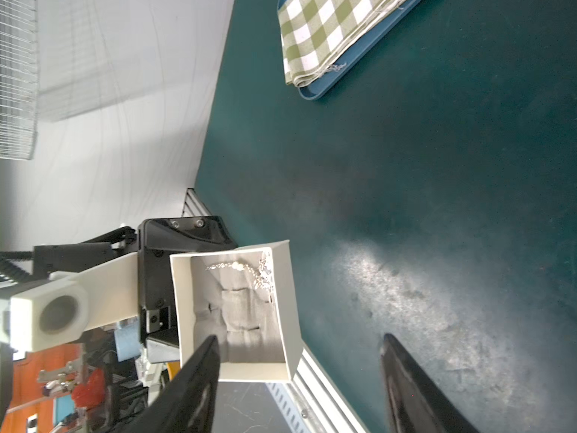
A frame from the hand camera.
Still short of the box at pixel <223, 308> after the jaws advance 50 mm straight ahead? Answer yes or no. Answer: Yes
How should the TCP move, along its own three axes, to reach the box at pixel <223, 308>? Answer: Using the gripper's own axes, the move from the fingertips to the box at pixel <223, 308> is 4.9 cm to the left, 4.7 cm down and 6.3 cm forward.
